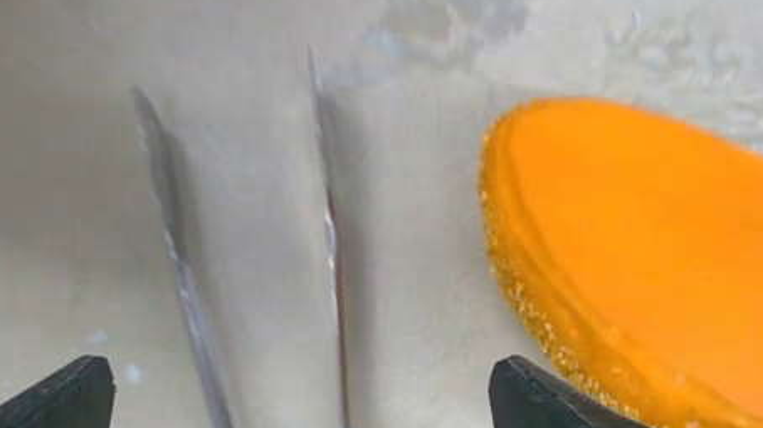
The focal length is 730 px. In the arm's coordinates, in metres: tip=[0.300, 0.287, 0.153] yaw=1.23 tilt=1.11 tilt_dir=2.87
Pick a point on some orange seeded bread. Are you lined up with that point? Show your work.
Orange seeded bread: pixel (723, 306)
Where the gripper would land if lowered straight down: (360, 407)
Error right in the image ≈ 0.114 m
Error up in the image ≈ 0.025 m
Image right, in the arm's axes = (cos(yaw), sin(yaw)) = (cos(1.23), sin(1.23)) = (0.334, 0.942)
Image up, in the arm's axes = (-sin(yaw), cos(yaw)) = (-0.942, 0.334)
Move = error right × image right + error up × image up = 0.114 × (0.334, 0.942) + 0.025 × (-0.942, 0.334) = (0.015, 0.116) m
New position = tip + move = (0.300, 0.287) + (0.015, 0.116) = (0.315, 0.403) m
Distance to move = √(0.015² + 0.116²) = 0.117 m
Lined up (within 0.02 m)? 0.117 ≥ 0.02, so no
